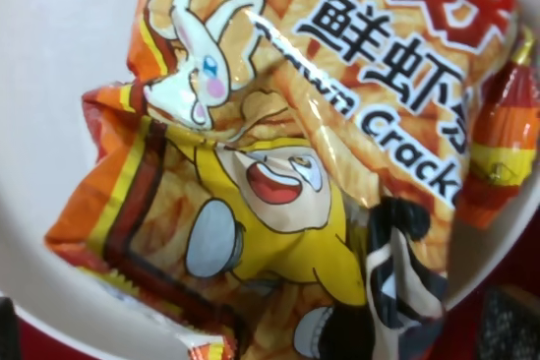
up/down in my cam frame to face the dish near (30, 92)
Up.

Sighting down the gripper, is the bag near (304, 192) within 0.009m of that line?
Nope.

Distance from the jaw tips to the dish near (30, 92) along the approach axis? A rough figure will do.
0.11m.

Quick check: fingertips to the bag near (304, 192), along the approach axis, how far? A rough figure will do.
0.07m.

